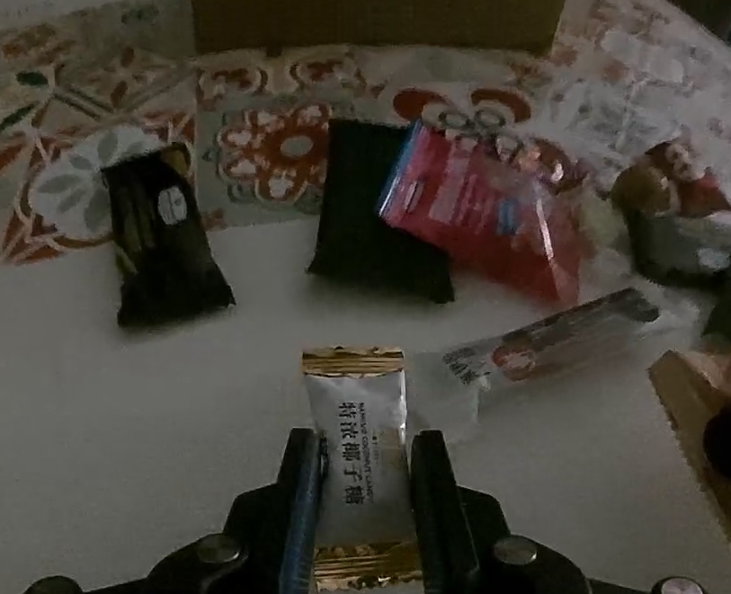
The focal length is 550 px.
Input: Looking at this photo, is the spot at pixel [453, 188] or the spot at pixel [468, 32] farther from where the picture was taken?
A) the spot at pixel [468, 32]
B) the spot at pixel [453, 188]
Output: A
Input: The spot at pixel [642, 254] vs the spot at pixel [526, 514]: is the first one nearer the camera?
A) Yes
B) No
Output: B
Input: How far is the spot at pixel [526, 514] away from the spot at pixel [236, 301]?
A) 797 millimeters
B) 221 millimeters
C) 420 millimeters
D) 117 millimeters
Output: D
Input: For the spot at pixel [236, 301] and the spot at pixel [699, 37], which is farther from the camera?
A) the spot at pixel [236, 301]
B) the spot at pixel [699, 37]
Output: B
